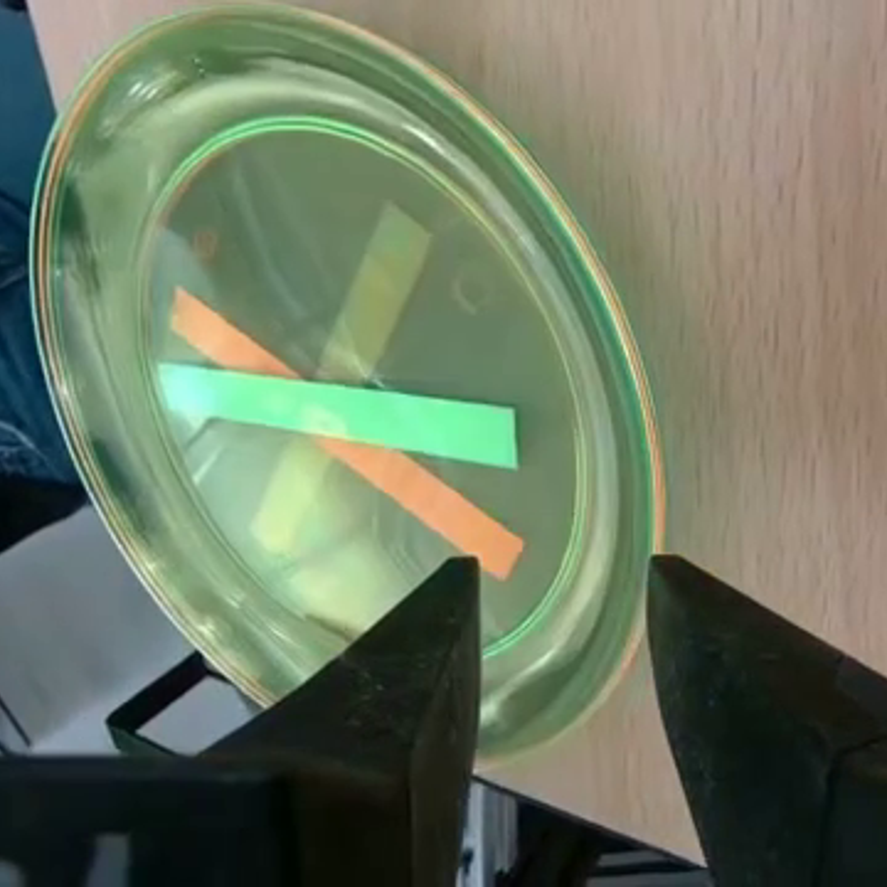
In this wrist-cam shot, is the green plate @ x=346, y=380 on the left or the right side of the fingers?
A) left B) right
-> A
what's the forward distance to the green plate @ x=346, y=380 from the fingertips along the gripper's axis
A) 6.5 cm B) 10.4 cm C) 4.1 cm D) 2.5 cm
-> A
